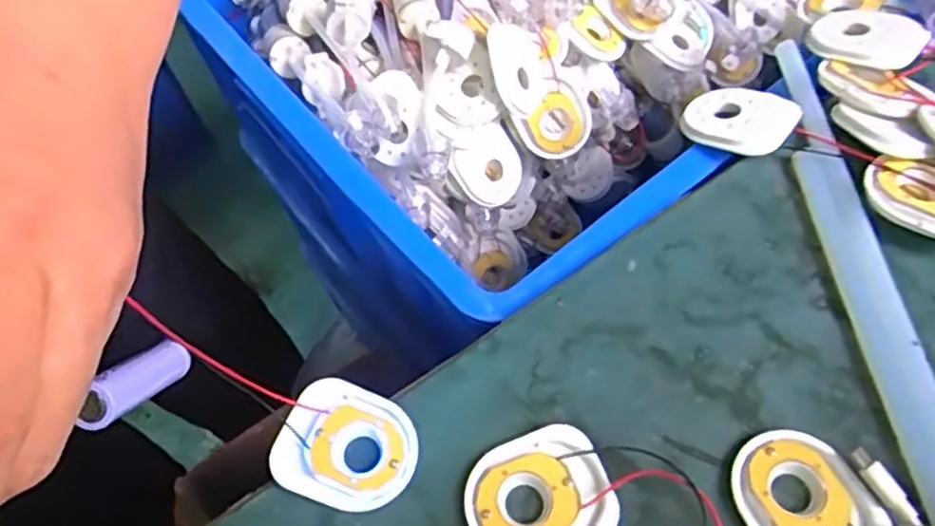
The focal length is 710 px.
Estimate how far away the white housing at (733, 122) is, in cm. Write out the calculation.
Edge pixels: (686, 106), (792, 133)
Real size: about 5.9 cm
Size in the image = sqrt((792 - 686)^2 + (133 - 106)^2) = 109 px
Distance = focal length * real size / size in the image = 710 * 5.9 / 109 = 38.4 cm
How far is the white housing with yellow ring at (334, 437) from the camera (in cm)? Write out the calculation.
Edge pixels: (285, 421), (412, 477)
Real size: about 5.8 cm
Size in the image = sqrt((412 - 285)^2 + (477 - 421)^2) = 139 px
Distance = focal length * real size / size in the image = 710 * 5.8 / 139 = 29.6 cm
